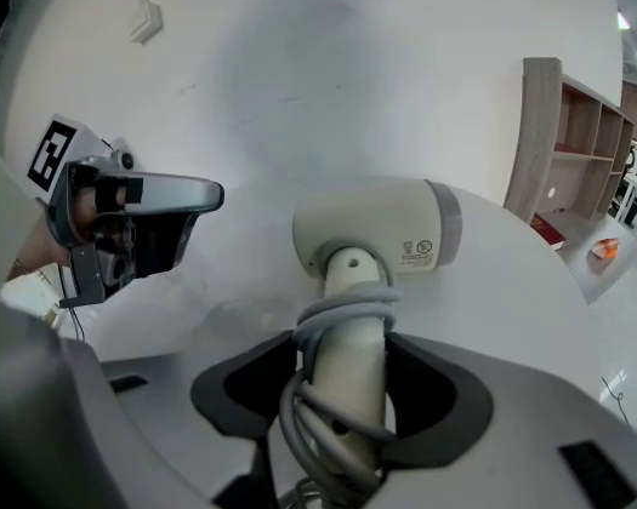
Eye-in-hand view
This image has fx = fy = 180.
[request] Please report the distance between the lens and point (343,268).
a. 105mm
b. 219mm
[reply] a.
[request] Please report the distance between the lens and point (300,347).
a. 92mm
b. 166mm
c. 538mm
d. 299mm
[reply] a.
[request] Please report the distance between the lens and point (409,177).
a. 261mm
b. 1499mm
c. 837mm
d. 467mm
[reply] d.
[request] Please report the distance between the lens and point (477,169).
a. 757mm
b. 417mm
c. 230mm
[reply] b.
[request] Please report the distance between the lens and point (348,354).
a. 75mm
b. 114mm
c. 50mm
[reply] a.
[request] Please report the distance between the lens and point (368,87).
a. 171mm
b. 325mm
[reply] b.
